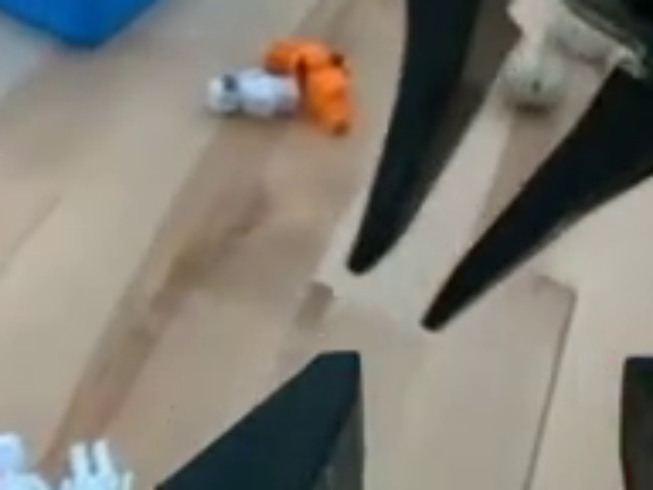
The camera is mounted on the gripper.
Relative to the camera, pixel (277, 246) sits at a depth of 37.9 cm.
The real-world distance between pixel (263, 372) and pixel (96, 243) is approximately 7.2 cm.
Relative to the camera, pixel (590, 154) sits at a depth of 23.1 cm.
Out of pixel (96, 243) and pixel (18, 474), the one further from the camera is pixel (96, 243).
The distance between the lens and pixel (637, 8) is 22.6 cm.
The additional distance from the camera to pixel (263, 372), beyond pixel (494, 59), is 8.4 cm.
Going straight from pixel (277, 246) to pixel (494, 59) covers 14.1 cm.
